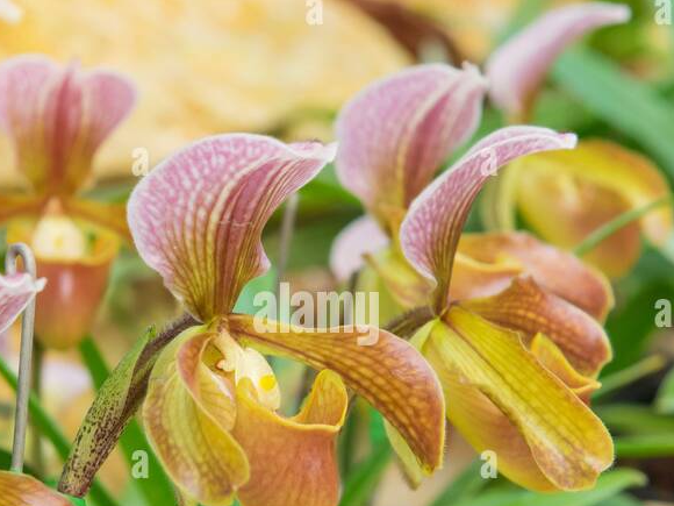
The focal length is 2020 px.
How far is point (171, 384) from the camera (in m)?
0.392
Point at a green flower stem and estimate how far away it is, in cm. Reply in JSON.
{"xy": [73, 483], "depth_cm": 40.2}
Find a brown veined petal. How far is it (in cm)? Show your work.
Location: (365, 375)
Opposite edges: (231, 315), (445, 420)
Apparent span = √((445 - 231)² + (420 - 315)²) = 238 px
Real span ≈ 4.7 cm
Distance = focal length · real span / apparent span = 2020 · 4.7 / 238 = 39.9 cm
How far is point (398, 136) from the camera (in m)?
0.468
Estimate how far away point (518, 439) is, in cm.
42.1
